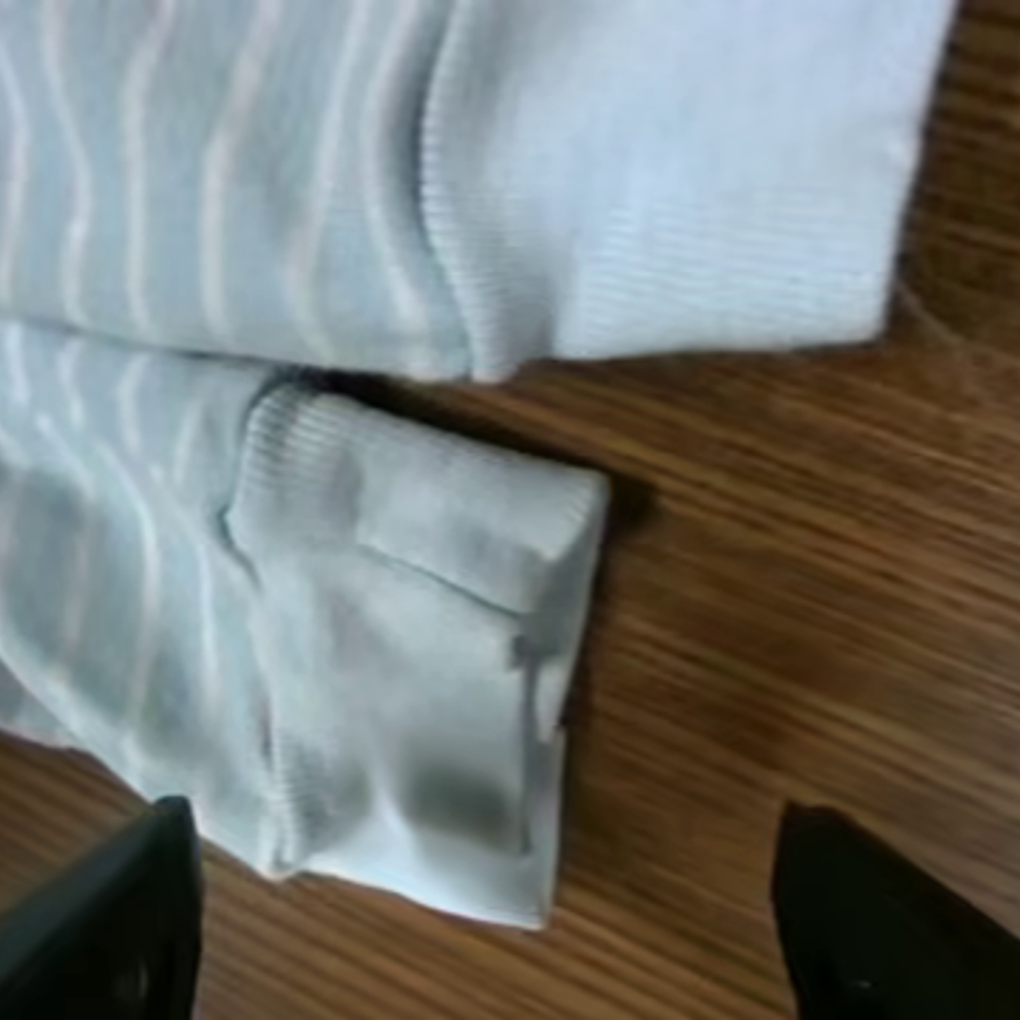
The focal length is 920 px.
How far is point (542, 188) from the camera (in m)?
0.07
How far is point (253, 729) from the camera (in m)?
0.12
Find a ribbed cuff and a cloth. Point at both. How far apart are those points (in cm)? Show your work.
Ribbed cuff: pixel (415, 536), depth ~ 9.5 cm
Cloth: pixel (12, 225), depth ~ 9.1 cm
Offset in the image plane ~ 5.0 cm
Depth offset = 9.5 - 9.1 = 0.4 cm
Distance = sqrt(offset in the image plane**2 + depth offset**2) = sqrt(5.0**2 + 0.4**2) = 5.0 cm
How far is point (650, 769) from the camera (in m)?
0.11
